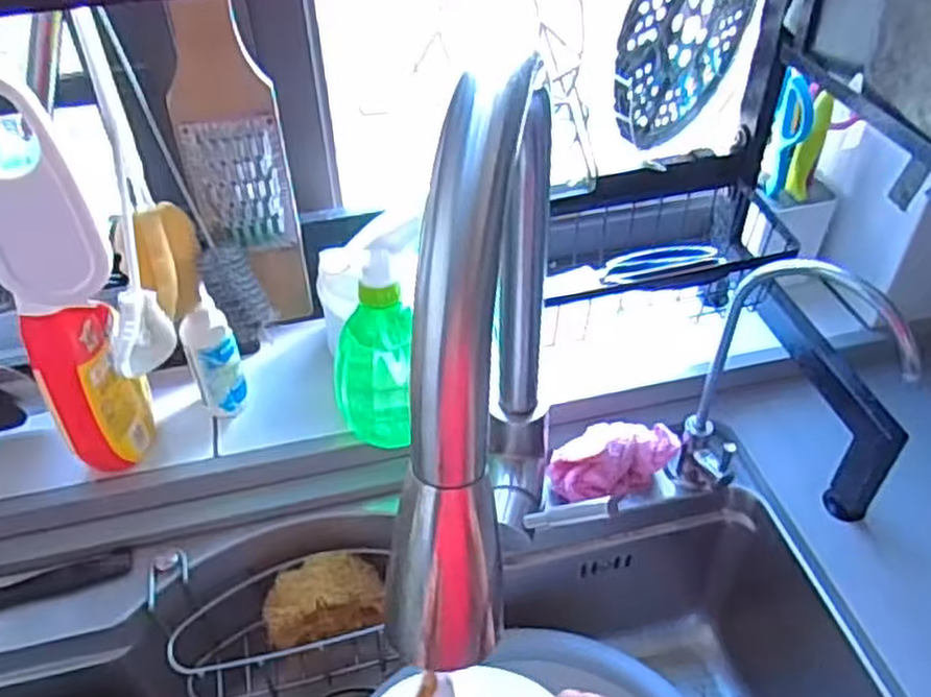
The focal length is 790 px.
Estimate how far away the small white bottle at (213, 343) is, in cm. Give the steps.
Edges: (198, 285), (245, 404)
Real span ~ 10.4 cm
Span in pixels = sqrt((245 - 198)**2 + (404 - 285)**2) = 128 px
Distance from the camera = focal length * real span / span in pixels = 790 * 10.4 / 128 = 64.2 cm
